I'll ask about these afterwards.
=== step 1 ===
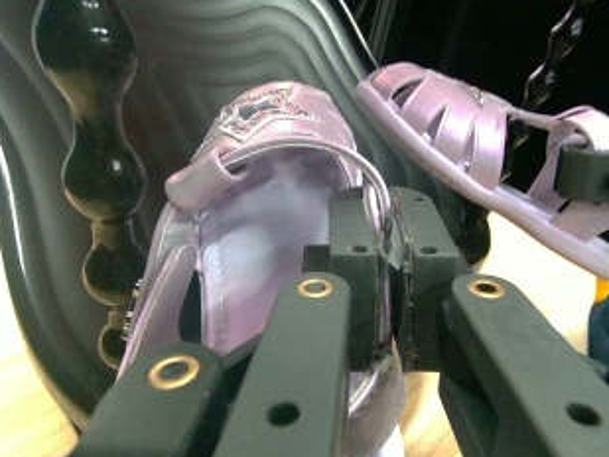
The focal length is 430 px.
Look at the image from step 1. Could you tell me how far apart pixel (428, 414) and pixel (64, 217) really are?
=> 250 mm.
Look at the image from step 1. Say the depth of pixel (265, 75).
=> 283 mm.
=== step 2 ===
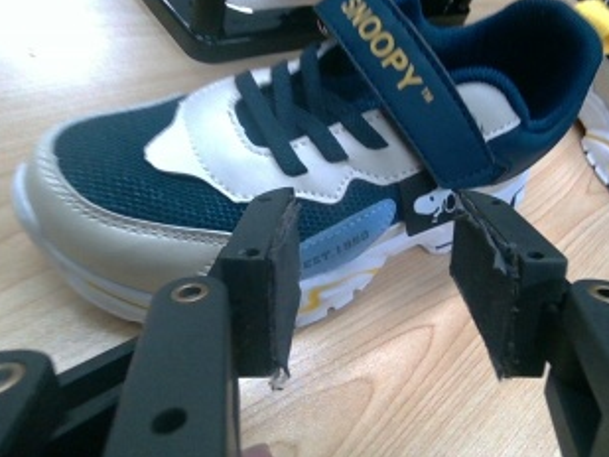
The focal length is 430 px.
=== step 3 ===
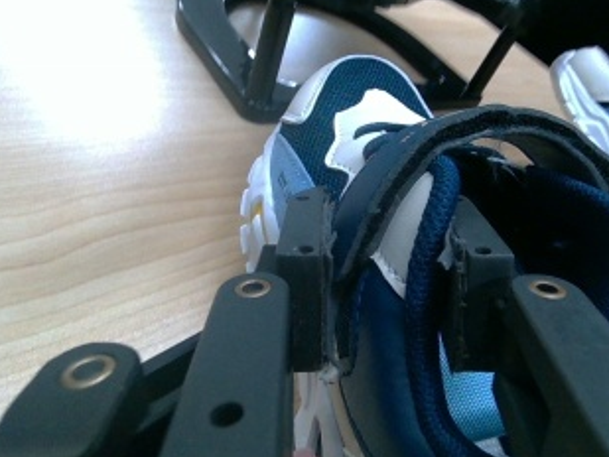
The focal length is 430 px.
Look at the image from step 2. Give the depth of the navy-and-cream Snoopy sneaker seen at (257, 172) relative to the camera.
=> 137 mm.
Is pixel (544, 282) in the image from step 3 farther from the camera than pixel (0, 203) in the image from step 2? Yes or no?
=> No.
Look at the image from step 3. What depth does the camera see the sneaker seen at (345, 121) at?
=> 159 mm.
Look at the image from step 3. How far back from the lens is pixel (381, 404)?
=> 89 mm.
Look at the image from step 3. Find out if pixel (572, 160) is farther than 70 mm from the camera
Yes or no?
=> Yes.
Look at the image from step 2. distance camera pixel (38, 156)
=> 128 mm.
